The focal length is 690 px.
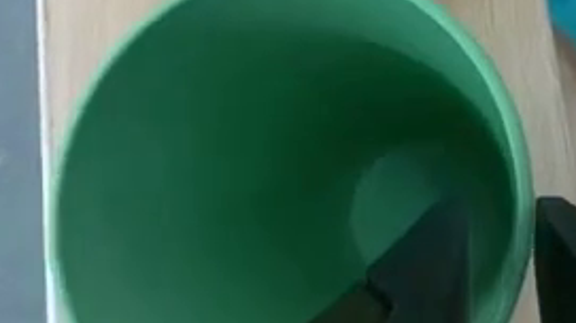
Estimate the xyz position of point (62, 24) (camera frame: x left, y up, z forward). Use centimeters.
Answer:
(8.8, 5.5, 29.6)

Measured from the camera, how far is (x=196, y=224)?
15.6 cm

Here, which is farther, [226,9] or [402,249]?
[226,9]

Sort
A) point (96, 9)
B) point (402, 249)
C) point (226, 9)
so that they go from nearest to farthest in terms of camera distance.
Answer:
point (402, 249) → point (226, 9) → point (96, 9)

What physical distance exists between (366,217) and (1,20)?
161.1 centimetres

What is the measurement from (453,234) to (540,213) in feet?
0.05

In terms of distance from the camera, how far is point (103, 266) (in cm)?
13.4

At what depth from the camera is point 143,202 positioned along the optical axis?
14.4 cm

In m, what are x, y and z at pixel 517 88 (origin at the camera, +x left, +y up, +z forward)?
(-0.077, 0.024, 0.222)

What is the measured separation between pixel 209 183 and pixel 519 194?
0.08 m

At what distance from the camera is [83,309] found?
12.8 centimetres

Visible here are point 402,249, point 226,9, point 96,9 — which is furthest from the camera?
point 96,9

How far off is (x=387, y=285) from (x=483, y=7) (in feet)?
0.58

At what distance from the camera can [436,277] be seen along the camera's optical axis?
0.247 ft

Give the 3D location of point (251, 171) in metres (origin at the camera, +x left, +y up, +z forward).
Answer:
(0.008, -0.002, 0.167)

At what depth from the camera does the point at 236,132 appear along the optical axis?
0.16 metres

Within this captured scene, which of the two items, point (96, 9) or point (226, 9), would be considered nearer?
point (226, 9)

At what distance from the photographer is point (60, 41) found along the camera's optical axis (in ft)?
0.97

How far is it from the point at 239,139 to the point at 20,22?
5.207 feet

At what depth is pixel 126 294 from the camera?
5.39 inches

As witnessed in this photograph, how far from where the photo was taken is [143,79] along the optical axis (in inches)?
5.34

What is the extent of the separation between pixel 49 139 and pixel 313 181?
147 millimetres
